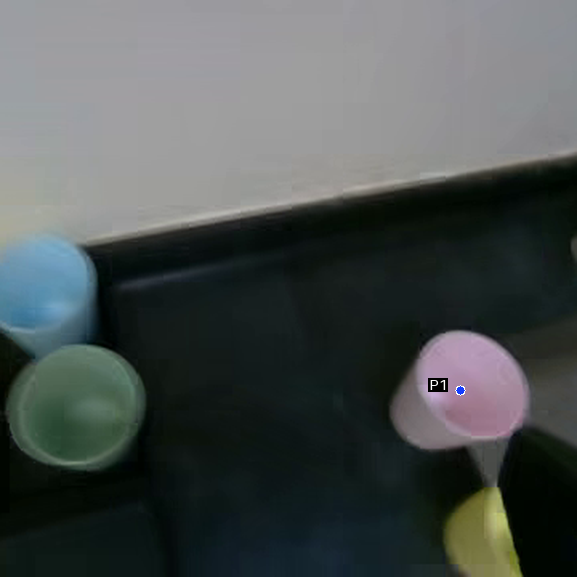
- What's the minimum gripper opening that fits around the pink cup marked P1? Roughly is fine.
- Edge to edge, the pink cup marked P1 spans 9 cm.
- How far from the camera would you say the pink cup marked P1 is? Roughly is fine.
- Relative to the camera, the pink cup marked P1 sits at a depth of 39 cm.
